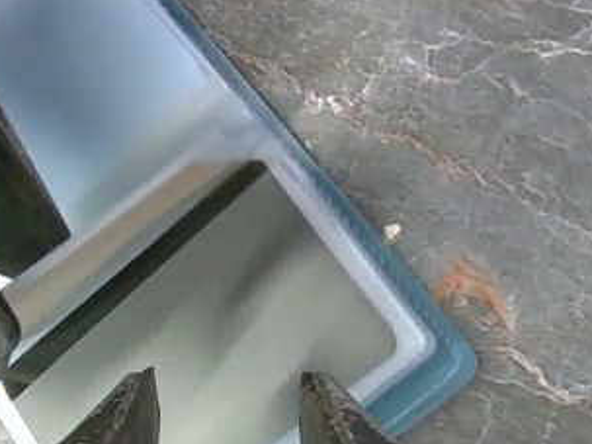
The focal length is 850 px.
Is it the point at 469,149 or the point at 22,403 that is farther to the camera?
the point at 22,403

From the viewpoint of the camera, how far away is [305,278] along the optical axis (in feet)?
0.653

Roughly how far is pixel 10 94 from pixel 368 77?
0.091 m

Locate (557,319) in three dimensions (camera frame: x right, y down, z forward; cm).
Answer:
(5.7, 2.2, 18.8)

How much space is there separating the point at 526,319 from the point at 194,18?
104mm

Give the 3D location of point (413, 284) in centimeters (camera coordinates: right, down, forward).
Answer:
(2.6, 1.5, 19.4)

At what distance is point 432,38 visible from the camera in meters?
0.195

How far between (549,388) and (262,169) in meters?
0.082

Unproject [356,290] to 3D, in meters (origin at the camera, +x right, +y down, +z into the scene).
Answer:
(0.014, 0.016, 0.197)

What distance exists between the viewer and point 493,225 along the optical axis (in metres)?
0.191

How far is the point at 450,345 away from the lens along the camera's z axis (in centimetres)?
19.2

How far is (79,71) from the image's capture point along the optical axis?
0.212 metres

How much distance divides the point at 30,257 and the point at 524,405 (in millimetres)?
112

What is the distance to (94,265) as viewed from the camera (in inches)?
8.26

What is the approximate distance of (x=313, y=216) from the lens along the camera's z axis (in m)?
0.199

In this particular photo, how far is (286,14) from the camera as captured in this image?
7.94 inches

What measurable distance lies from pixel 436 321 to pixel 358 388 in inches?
0.94

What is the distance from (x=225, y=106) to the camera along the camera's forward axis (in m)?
0.204

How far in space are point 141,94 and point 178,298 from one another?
51 millimetres
